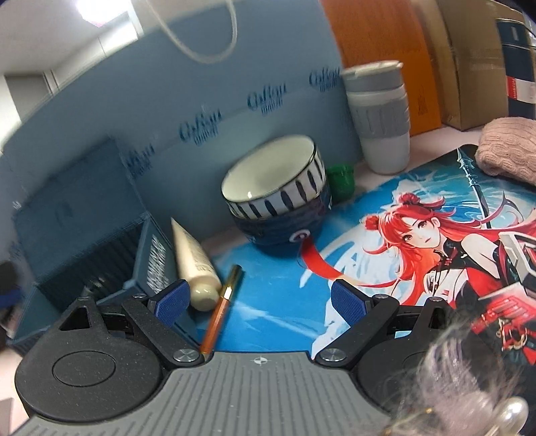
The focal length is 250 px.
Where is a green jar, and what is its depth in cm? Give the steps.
Location: (340, 181)
Opposite edges: (338, 164), (345, 201)
Size in pixels = sqrt((345 - 338)**2 + (201 - 164)**2) = 38 px
Actual size ~ 4.4 cm
Depth = focal length * actual size / size in pixels = 250 * 4.4 / 38 = 28.9 cm
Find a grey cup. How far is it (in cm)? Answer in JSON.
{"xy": [379, 117], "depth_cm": 25.3}
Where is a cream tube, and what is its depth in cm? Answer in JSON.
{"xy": [194, 262], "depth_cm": 23.5}
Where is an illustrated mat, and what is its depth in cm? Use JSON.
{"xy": [385, 241], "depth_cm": 21.9}
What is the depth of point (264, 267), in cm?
25.5
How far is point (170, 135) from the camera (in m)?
0.258
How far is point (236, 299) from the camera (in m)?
0.233
